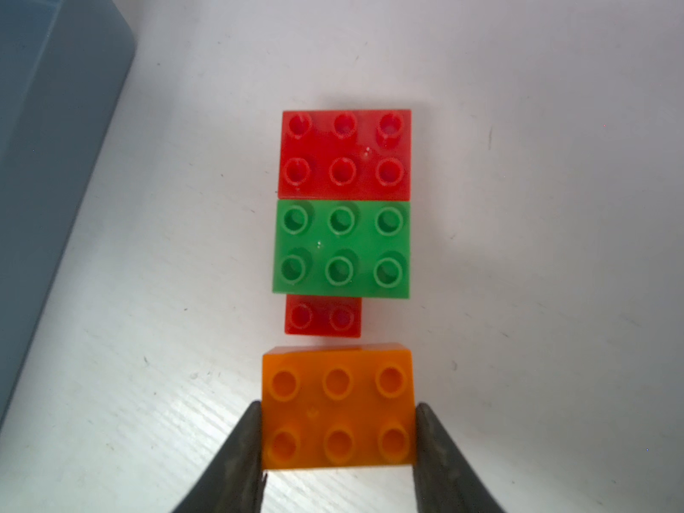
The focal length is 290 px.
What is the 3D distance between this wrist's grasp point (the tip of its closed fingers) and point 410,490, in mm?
61

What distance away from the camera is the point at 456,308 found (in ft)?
0.429

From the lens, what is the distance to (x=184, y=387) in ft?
0.440

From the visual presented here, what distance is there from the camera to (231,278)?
138 millimetres

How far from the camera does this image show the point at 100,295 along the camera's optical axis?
0.462 feet

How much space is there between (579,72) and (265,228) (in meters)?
0.165

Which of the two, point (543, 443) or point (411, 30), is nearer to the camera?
point (543, 443)

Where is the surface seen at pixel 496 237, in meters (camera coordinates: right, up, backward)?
(0.070, 0.008, -0.132)

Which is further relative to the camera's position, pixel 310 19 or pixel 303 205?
pixel 310 19

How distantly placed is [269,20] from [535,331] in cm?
19.2

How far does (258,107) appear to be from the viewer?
145mm

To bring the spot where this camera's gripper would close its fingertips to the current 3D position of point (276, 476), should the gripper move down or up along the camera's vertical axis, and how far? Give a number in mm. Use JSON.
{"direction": "down", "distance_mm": 42}

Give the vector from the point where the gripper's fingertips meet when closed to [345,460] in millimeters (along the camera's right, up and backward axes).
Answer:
(2, -4, 14)

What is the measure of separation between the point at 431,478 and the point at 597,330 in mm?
102

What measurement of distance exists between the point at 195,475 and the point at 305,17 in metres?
0.215

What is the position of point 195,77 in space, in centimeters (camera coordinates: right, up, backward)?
(-7.7, 8.8, -14.9)

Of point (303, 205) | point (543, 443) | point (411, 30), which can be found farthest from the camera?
point (411, 30)

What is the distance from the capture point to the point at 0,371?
0.422 feet

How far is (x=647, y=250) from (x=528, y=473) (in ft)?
0.340

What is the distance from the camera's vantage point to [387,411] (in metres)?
0.085

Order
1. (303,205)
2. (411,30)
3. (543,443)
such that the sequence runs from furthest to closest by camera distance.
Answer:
(411,30) > (543,443) > (303,205)

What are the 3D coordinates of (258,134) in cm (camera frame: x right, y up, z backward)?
(-4.2, 5.8, -14.4)

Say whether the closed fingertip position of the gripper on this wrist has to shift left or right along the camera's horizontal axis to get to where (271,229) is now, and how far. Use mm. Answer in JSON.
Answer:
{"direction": "left", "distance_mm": 33}

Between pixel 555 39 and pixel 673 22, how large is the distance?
5.4 cm

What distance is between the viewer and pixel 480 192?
0.135 meters

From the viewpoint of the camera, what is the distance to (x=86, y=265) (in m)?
0.143

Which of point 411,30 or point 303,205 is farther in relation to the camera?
point 411,30
